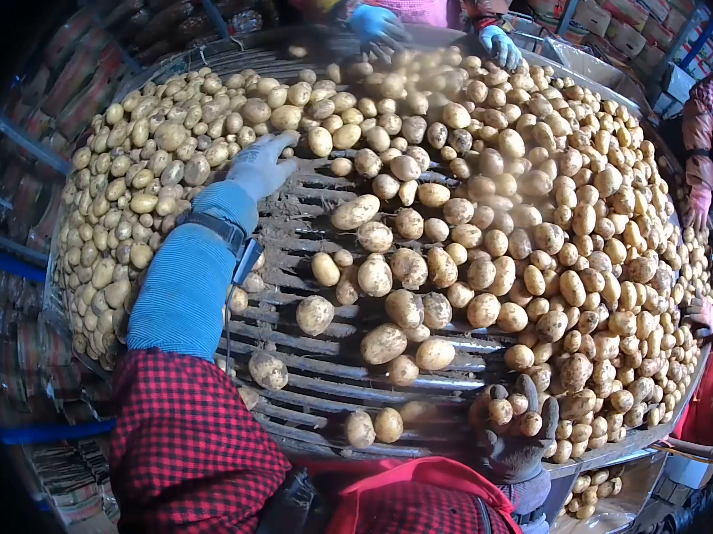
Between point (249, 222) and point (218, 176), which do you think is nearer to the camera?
point (249, 222)

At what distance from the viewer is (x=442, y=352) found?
0.346 metres

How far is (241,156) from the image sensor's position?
0.370 meters

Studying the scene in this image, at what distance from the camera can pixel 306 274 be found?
1.389 ft

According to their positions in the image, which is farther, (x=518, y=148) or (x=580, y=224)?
(x=518, y=148)

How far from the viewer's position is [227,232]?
30.5cm

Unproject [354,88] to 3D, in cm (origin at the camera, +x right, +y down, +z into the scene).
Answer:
(-1.6, -39.7, 51.6)

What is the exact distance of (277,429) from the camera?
0.369m

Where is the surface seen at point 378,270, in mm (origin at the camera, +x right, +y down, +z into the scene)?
(28, 5, 360)

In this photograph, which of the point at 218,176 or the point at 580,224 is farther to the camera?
the point at 218,176

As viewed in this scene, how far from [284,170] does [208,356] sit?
0.983ft

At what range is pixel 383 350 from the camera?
0.350 meters

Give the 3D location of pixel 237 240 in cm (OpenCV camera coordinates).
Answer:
(-15.0, -3.4, 32.3)

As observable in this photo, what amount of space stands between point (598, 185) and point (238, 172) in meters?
0.598

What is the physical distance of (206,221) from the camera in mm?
292

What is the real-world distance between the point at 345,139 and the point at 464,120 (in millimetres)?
211

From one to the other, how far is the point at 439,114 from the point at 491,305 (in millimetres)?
345

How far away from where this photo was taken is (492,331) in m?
0.383

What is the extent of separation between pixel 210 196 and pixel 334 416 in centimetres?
35.5

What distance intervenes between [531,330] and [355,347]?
27.5 cm

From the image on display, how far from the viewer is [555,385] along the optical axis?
327 millimetres
